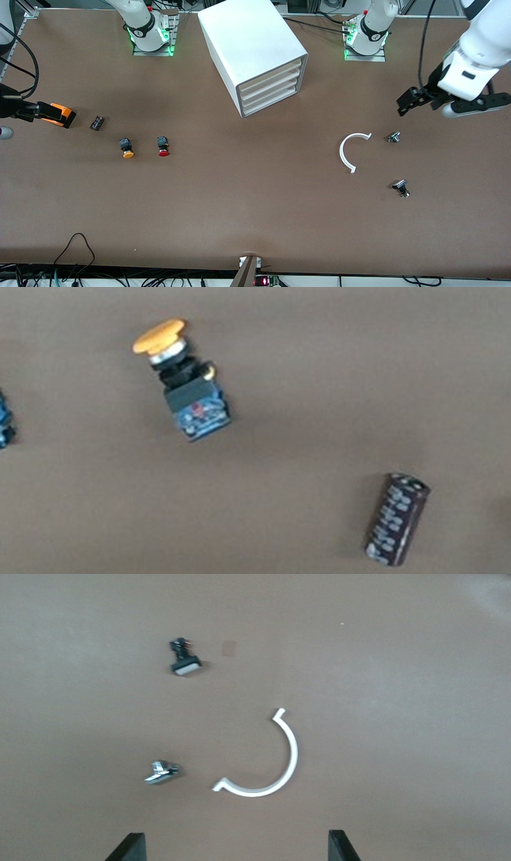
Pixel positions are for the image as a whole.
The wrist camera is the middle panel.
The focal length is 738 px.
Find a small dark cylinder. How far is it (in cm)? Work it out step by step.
Position in the image: (398, 517)
Edges: (381, 564), (410, 475)
Apparent span = sqrt((410 - 381)^2 + (564 - 475)^2) = 94 px
Actual span: about 6.8 cm
Depth = focal length * actual span / apparent span = 738 * 6.8 / 94 = 53.4 cm
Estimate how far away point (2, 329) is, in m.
0.53
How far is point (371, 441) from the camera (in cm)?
53.7
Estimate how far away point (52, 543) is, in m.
0.56
